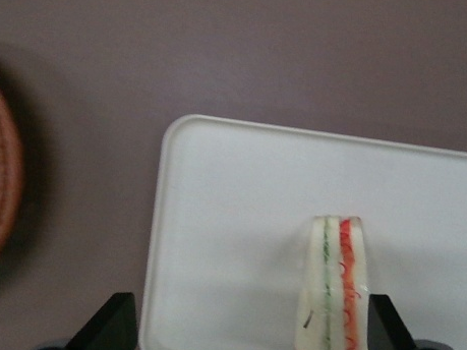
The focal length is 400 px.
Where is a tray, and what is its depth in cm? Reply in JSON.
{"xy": [221, 188], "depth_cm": 40.4}
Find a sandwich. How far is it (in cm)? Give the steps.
Position in the image: (338, 295)
Edges: (299, 294), (368, 294)
Span in the image = 368 - 299 = 69 px
Real span ≈ 6.8 cm
Depth = focal length · real span / span in the image = 400 · 6.8 / 69 = 39.4 cm
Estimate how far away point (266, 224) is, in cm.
40.6
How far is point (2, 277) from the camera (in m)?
0.408
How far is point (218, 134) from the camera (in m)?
0.402
